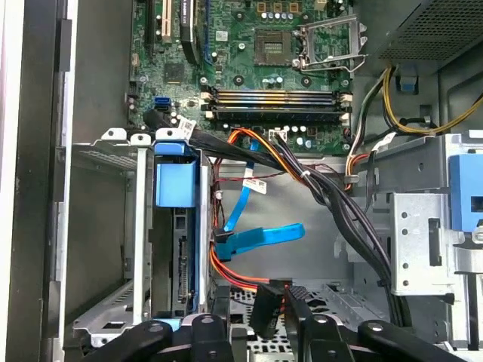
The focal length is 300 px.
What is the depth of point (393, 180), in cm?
24.2
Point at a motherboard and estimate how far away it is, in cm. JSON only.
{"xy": [216, 63], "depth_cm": 33.1}
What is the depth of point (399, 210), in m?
0.178
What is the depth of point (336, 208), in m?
0.235
